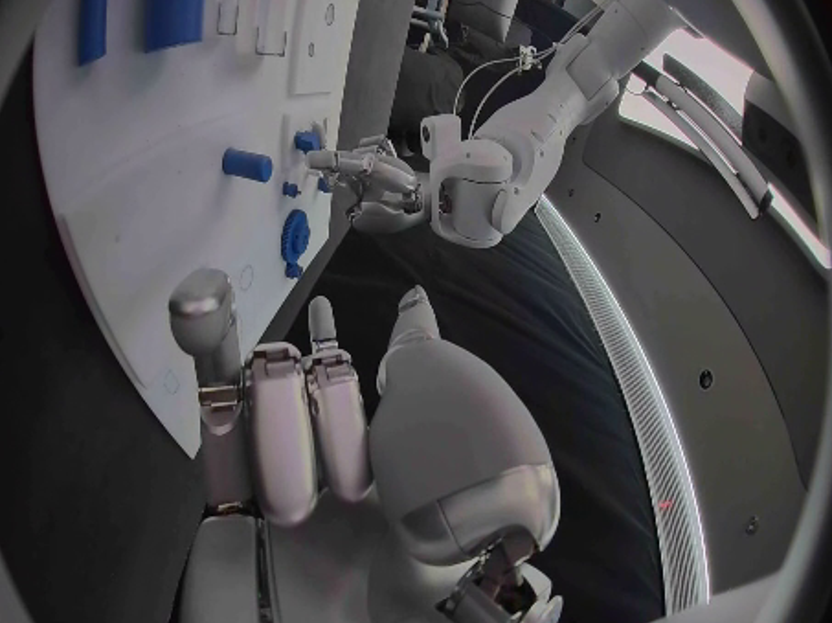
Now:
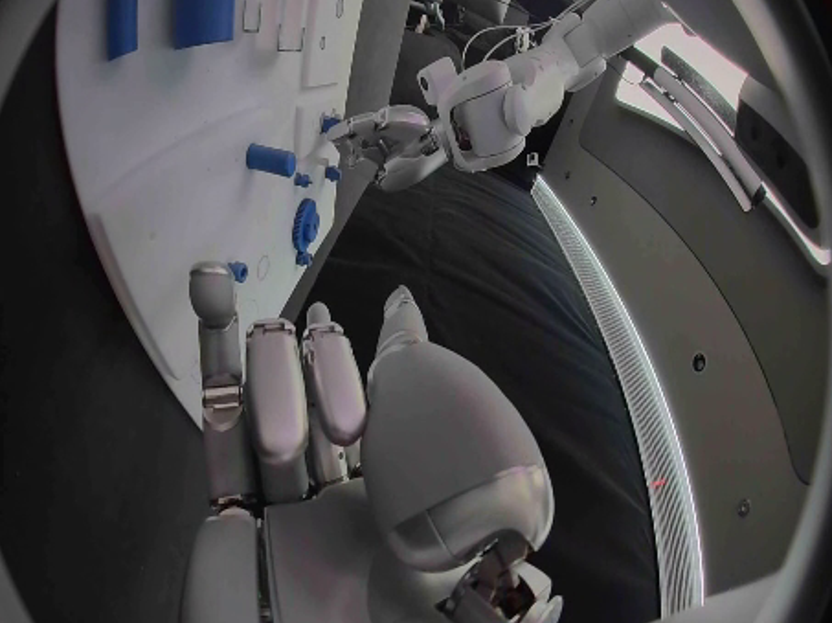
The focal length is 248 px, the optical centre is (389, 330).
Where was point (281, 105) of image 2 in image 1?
[266, 112]
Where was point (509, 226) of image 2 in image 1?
[513, 245]
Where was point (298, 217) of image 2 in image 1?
[286, 228]
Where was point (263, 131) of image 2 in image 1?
[245, 137]
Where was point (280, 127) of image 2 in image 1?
[264, 134]
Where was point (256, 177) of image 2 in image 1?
[235, 183]
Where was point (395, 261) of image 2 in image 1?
[395, 279]
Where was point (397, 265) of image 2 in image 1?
[397, 283]
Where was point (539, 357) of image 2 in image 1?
[542, 377]
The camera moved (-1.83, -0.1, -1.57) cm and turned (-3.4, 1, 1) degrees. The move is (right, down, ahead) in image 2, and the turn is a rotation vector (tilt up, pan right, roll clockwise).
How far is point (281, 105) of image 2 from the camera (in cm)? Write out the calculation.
Same point in image 1: (266, 112)
Lens distortion: too large to triangulate
Depth by eye ≈ 18.0 cm
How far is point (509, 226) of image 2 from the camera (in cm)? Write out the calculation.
Same point in image 1: (513, 245)
Lens distortion: too large to triangulate
Depth by eye ≈ 177.9 cm
